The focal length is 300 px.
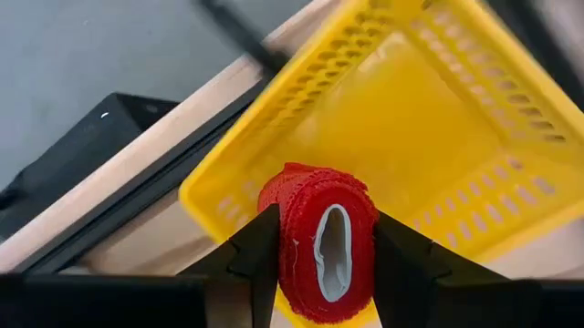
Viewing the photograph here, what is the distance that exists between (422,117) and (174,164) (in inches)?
6.18

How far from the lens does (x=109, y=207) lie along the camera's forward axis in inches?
7.90

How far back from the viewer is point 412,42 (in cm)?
16.2

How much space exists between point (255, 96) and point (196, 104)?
48 mm

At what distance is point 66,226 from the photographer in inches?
8.95

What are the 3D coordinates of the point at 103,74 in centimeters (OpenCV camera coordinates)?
(-70.9, -34.3, 110.1)

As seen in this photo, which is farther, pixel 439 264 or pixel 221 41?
pixel 221 41

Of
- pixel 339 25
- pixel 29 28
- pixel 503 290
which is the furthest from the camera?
pixel 29 28

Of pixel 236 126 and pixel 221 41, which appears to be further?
pixel 221 41

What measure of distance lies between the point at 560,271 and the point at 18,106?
1646 millimetres

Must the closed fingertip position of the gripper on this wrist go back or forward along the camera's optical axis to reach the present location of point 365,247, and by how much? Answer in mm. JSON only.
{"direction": "back", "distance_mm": 21}

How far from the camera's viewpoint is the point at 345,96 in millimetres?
176

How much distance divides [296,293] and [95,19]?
4.464 ft

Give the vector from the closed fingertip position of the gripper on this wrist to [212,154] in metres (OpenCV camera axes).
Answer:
(-0.050, -0.024, 0.037)

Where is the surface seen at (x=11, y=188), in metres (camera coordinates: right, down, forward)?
(-0.606, 0.049, 0.632)

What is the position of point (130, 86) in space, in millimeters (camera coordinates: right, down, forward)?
(-597, -294, 1087)

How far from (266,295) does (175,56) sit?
1.13 metres

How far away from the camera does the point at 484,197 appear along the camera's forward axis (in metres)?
0.16

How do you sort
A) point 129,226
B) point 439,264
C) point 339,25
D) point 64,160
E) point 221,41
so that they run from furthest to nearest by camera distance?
point 221,41
point 64,160
point 129,226
point 339,25
point 439,264

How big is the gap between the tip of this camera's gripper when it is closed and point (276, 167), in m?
0.09

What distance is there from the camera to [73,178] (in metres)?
0.60

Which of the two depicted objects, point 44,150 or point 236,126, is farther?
point 44,150

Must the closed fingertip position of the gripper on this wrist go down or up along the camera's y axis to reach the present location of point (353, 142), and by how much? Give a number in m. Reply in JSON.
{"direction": "up", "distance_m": 0.032}

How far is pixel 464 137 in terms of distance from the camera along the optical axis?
16.6 centimetres

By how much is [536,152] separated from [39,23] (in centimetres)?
155.0

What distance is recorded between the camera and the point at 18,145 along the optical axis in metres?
1.21

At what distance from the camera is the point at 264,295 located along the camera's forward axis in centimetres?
7.2
